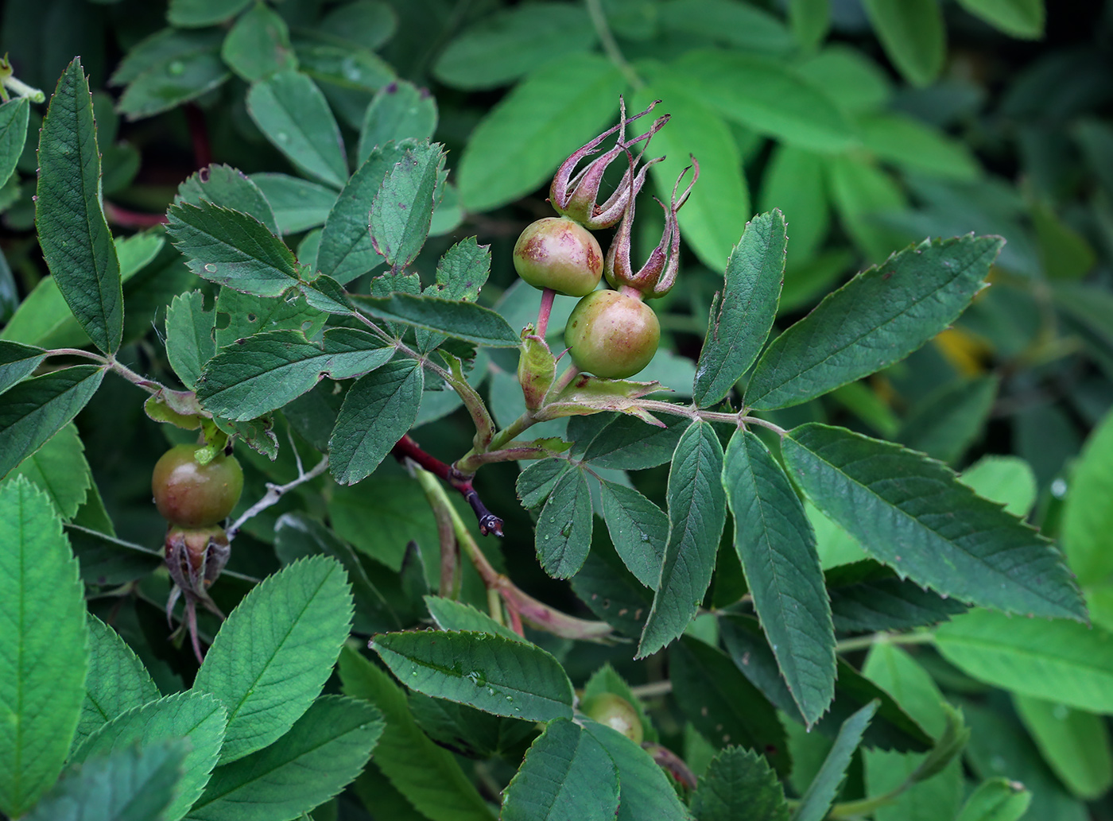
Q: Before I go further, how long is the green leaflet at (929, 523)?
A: 1.6 inches
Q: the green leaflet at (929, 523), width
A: 0.5 inches
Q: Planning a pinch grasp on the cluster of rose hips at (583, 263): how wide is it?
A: 0.8 inches
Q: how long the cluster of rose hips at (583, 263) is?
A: 1.3 inches
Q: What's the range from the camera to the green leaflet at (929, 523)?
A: 5.3 inches
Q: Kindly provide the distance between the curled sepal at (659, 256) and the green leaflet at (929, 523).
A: 1.8 inches
